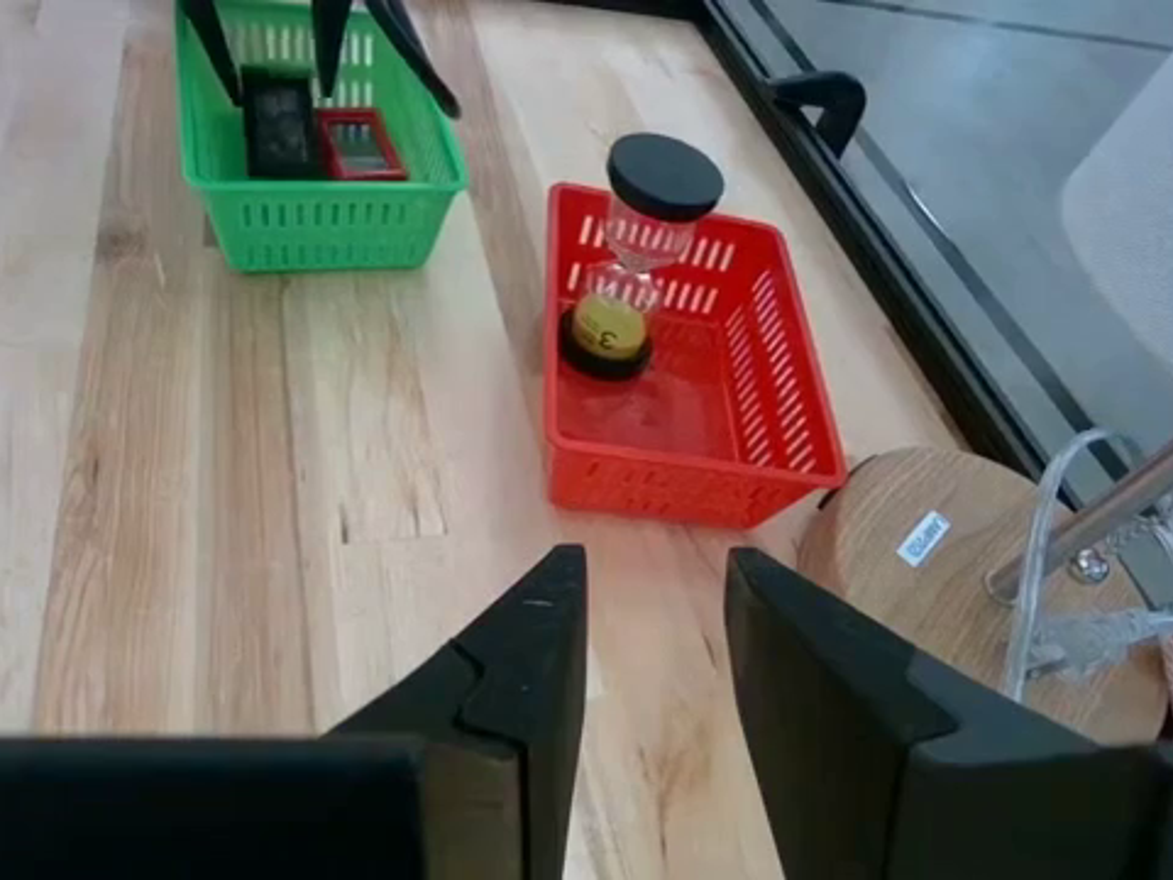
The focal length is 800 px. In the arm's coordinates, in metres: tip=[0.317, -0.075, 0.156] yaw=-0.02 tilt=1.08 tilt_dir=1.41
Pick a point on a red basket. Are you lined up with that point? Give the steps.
Red basket: pixel (731, 377)
Where the gripper would land, going straight down: (480, 866)
Error right in the picture ≈ 0.104 m
Error up in the picture ≈ 0.218 m
Picture right, in the arm's axes = (cos(yaw), sin(yaw)) = (cos(-0.02), sin(-0.02)) = (1.000, -0.020)
Picture up, in the arm's axes = (-sin(yaw), cos(yaw)) = (0.020, 1.000)
Move = error right × picture right + error up × picture up = 0.104 × (1.000, -0.020) + 0.218 × (0.020, 1.000) = (0.108, 0.216) m
Target = tip + move = (0.317, -0.075) + (0.108, 0.216) = (0.425, 0.141) m
Length of the move = √(0.108² + 0.216²) = 0.241 m
Lined up (within 0.02 m)? 0.241 ≥ 0.02, so no
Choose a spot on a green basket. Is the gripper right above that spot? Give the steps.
Green basket: pixel (296, 223)
Where the gripper would land, going straight down: (480, 866)
Error right in the picture ≈ -0.103 m
Error up in the picture ≈ 0.232 m
Picture right, in the arm's axes = (cos(yaw), sin(yaw)) = (cos(-0.02), sin(-0.02)) = (1.000, -0.020)
Picture up, in the arm's axes = (-sin(yaw), cos(yaw)) = (0.020, 1.000)
Move = error right × picture right + error up × picture up = -0.103 × (1.000, -0.020) + 0.232 × (0.020, 1.000) = (-0.098, 0.234) m
Target = tip + move = (0.317, -0.075) + (-0.098, 0.234) = (0.219, 0.159) m
Length of the move = √((-0.098)² + 0.234²) = 0.254 m
Lined up (within 0.02 m)? 0.254 ≥ 0.02, so no
